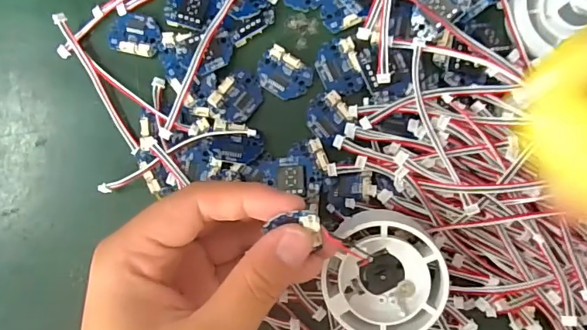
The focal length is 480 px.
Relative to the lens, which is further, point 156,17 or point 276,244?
point 156,17

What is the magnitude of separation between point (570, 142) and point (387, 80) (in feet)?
0.38

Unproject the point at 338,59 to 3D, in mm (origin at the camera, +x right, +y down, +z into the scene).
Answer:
(23, -56, 250)

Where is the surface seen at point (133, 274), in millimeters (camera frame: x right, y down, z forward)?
(-57, 39, 169)

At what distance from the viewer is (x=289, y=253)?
177 millimetres

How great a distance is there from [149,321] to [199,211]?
0.136 feet

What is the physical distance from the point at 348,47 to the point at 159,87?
103 millimetres

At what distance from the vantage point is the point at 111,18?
0.26m

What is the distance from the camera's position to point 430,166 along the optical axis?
22.7 cm

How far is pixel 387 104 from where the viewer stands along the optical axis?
0.779 ft

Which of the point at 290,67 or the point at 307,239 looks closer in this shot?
the point at 307,239

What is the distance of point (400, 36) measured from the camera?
0.809 ft

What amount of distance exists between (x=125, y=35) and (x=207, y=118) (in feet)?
0.22

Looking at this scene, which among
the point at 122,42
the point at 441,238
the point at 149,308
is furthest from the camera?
the point at 122,42

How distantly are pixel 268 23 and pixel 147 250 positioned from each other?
0.14 meters

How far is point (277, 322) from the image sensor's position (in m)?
0.24

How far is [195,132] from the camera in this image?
9.73 inches

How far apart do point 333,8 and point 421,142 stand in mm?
84

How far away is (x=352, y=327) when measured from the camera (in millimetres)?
213

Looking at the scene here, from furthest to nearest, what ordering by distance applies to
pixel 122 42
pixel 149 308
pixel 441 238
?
pixel 122 42 > pixel 441 238 > pixel 149 308

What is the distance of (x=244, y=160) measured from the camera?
0.24 meters

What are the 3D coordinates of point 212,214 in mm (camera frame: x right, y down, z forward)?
(-31, 19, 179)

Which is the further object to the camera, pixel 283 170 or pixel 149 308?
pixel 283 170
